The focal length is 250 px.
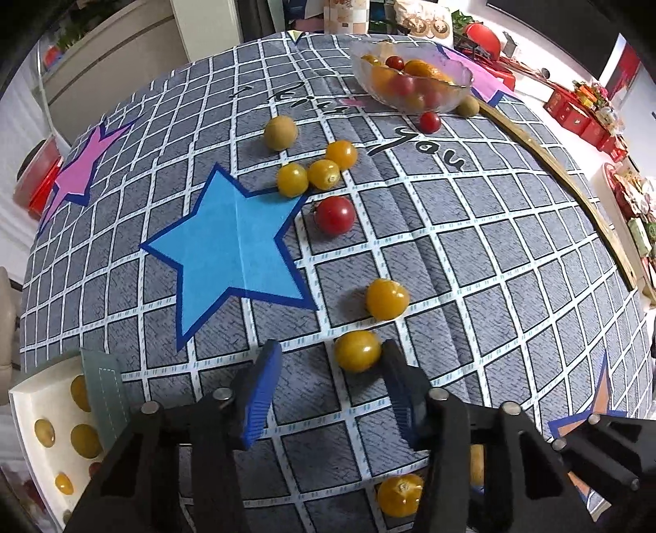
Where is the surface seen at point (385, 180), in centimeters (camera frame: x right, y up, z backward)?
(3.8, 6.9, -16.4)

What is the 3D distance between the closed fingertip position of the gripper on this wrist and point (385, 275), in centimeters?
4.9

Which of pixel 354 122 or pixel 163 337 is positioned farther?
pixel 354 122

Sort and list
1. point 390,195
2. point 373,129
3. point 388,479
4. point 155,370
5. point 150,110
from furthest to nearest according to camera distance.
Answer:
point 150,110
point 373,129
point 390,195
point 155,370
point 388,479

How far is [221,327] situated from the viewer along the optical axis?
130 millimetres

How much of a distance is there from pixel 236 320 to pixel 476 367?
13.8 centimetres

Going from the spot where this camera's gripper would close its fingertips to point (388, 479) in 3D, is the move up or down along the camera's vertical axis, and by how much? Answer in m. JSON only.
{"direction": "down", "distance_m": 0.066}

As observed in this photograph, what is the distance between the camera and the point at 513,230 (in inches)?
5.97

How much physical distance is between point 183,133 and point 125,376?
0.736 ft

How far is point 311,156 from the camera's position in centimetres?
17.2

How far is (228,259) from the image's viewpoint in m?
0.144

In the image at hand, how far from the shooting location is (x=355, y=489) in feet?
0.326

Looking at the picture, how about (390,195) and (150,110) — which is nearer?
(390,195)

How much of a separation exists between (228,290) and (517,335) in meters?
0.180

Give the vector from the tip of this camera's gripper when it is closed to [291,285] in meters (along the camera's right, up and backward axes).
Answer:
(-0.021, 0.032, -0.008)

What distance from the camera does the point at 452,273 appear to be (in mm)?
139

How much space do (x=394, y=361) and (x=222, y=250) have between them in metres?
0.117

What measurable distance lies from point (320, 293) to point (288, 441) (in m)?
0.081

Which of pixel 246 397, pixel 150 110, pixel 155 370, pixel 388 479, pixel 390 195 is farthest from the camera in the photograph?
pixel 150 110

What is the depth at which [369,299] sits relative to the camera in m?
0.122

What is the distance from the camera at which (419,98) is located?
0.168 m

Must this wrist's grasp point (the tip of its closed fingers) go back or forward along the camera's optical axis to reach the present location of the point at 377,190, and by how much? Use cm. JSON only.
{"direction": "forward", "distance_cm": 2.9}

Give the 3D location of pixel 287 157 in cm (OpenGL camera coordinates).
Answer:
(-3.2, 9.2, -17.2)

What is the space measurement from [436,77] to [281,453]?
30.1 cm

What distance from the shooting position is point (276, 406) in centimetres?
11.6

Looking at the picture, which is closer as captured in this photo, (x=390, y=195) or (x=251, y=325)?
(x=251, y=325)

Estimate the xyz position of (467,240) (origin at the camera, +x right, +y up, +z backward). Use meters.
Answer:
(0.090, 0.026, -0.147)
